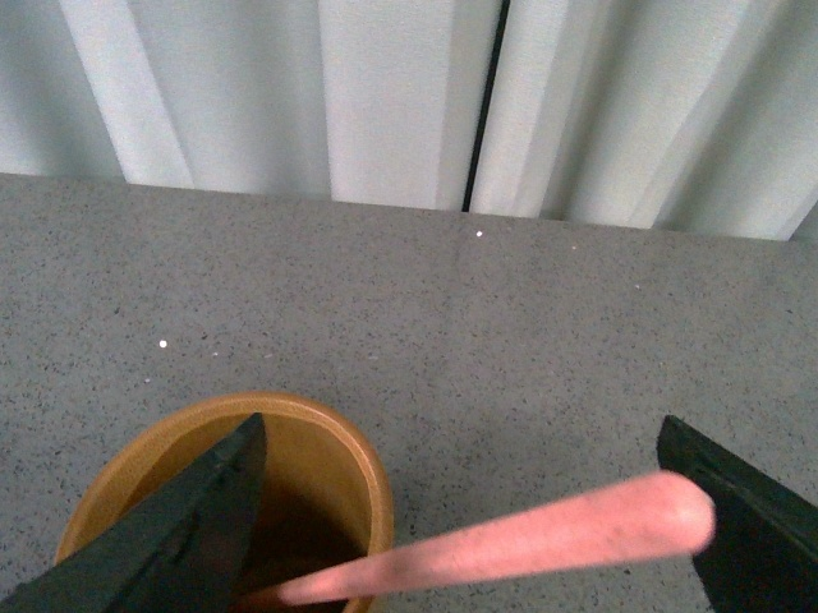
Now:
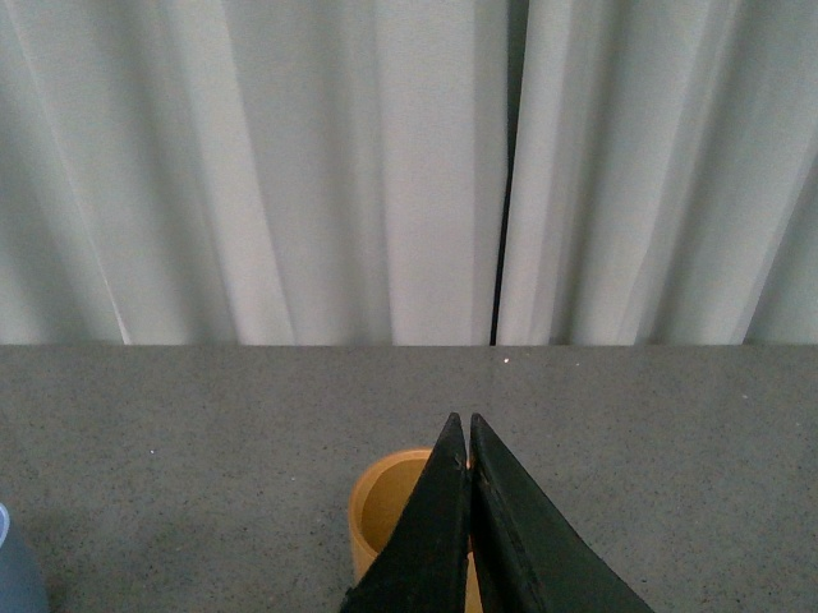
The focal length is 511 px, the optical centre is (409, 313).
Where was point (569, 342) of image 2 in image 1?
[566, 218]
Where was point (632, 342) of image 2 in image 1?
[648, 225]
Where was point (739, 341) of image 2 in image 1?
[786, 237]
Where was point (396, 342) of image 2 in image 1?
[334, 196]
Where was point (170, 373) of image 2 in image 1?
[8, 213]
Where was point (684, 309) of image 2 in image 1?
[724, 187]
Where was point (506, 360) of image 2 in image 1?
[479, 234]
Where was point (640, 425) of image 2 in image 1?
[648, 340]
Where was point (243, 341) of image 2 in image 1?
[122, 177]
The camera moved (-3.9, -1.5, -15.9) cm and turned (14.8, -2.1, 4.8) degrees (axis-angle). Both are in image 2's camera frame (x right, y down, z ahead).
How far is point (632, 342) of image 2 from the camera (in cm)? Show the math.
In image 1: (648, 225)
Lens distortion: small
Without the rotation = (648, 225) rotated by (-14.8, 2.1, -4.8) degrees = (665, 337)
Shift in x = 665 - 632 = 33 px
Pixels from centre = 665 - 409 = 256 px
Depth = (focal length × move right - pixels from centre × move ahead) / shift = (511 × (-3.9) - 256 × (-15.9)) / 33 = (-1992.9 - (-4070.4)) / 33 = 2077.5 / 33 = 63.0 cm
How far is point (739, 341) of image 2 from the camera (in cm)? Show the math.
In image 1: (786, 237)
Lens distortion: small
Without the rotation = (786, 237) rotated by (-14.8, 2.1, -4.8) degrees = (808, 337)
Shift in x = 808 - 739 = 69 px
Pixels from centre = 808 - 409 = 399 px
Depth = (focal length × move right - pixels from centre × move ahead) / shift = (511 × (-3.9) - 399 × (-15.9)) / 69 = (-1992.9 - (-6344.1)) / 69 = 4351.2 / 69 = 63.1 cm
